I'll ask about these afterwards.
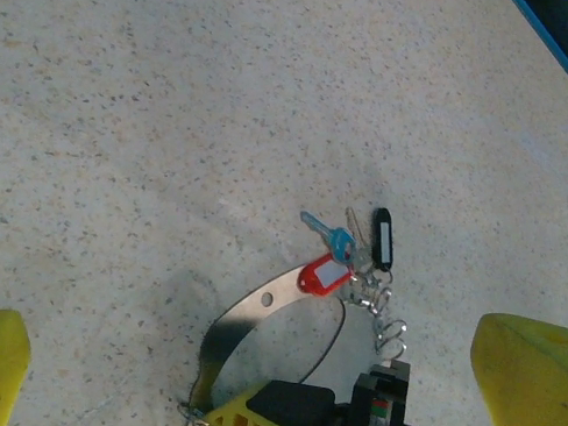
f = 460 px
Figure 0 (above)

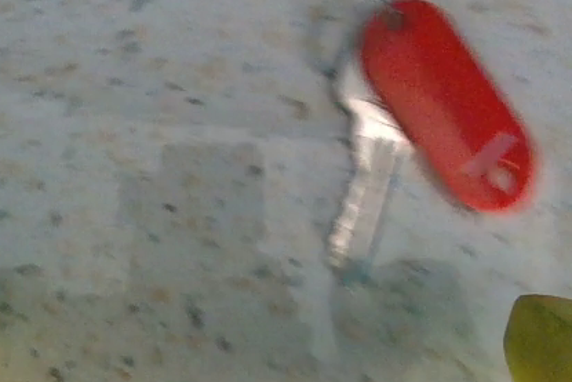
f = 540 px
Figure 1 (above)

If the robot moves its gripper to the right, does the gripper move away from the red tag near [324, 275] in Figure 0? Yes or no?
no
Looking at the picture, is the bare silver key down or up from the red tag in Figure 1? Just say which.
down
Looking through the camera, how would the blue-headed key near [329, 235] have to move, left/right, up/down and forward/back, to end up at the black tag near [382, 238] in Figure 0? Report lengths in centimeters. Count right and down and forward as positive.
(4.3, 0.5, 2.0)
